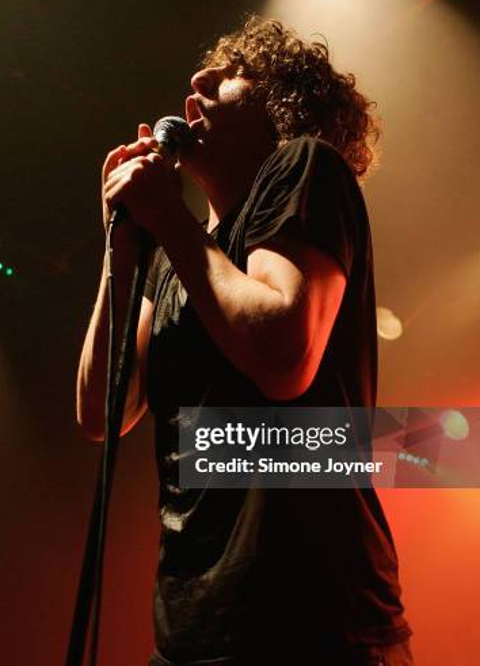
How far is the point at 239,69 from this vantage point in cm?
164

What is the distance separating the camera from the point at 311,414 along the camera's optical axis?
1.10m

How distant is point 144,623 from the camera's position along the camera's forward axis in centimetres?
281

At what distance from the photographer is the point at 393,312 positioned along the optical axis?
10.1 feet

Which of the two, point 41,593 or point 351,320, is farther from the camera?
point 41,593

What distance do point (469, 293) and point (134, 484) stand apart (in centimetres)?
159

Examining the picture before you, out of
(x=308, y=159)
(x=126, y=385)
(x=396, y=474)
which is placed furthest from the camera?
(x=396, y=474)

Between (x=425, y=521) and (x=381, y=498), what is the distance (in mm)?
175

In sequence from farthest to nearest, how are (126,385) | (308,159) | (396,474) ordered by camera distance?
1. (396,474)
2. (308,159)
3. (126,385)

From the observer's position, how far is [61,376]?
124 inches

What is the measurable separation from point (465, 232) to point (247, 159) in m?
1.81

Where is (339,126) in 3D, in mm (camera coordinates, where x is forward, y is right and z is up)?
(1666, 233, 482)

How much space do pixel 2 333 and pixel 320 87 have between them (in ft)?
6.72

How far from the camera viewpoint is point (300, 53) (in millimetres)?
1742

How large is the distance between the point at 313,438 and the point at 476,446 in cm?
178

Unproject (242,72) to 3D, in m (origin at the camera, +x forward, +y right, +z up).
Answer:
(1.64, 0.00, 0.60)

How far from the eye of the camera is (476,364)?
2907 mm

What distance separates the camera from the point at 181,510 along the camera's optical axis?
44.0 inches

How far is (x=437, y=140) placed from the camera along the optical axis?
3019 millimetres

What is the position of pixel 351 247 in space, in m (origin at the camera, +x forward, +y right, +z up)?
(1.12, 0.18, 0.13)

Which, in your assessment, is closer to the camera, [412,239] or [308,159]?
[308,159]

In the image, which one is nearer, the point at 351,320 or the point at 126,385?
the point at 126,385

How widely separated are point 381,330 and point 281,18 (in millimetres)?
1364
